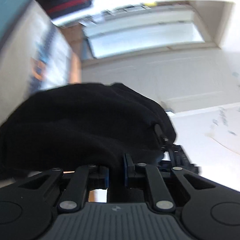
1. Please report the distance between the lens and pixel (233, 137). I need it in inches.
57.7 in
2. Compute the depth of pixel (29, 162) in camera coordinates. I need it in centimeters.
13.1 cm
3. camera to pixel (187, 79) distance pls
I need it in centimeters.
171.2 cm
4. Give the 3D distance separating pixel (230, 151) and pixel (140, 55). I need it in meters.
1.527 m
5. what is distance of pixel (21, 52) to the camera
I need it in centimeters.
37.2 cm
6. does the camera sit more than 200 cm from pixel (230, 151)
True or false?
false
